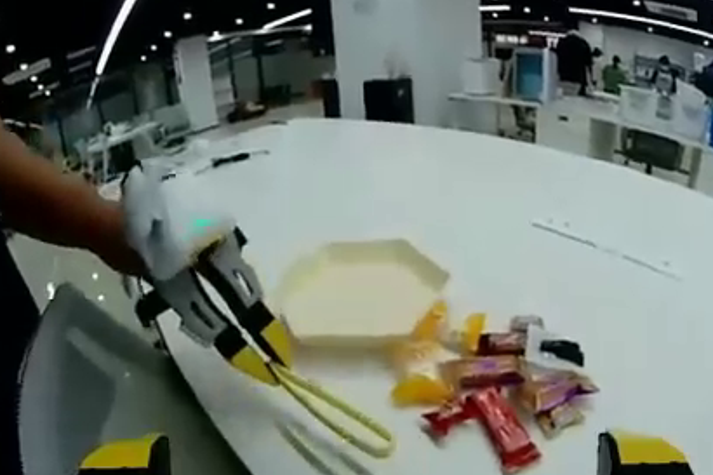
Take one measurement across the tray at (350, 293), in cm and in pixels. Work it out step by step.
Physical size ~ 20.4 cm
Opposite edges: (277, 294), (439, 294)
Apparent size = 439 - 277 = 162 px
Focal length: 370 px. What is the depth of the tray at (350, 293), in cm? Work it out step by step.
Distance = focal length * physical size / apparent size = 370 * 20.4 / 162 = 46.6 cm
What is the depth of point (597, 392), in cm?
30.7
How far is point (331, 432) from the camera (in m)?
0.306
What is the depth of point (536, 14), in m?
4.990
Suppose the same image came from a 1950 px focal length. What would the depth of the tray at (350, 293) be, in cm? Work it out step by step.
Distance = focal length * physical size / apparent size = 1950 * 20.4 / 162 = 245.6 cm
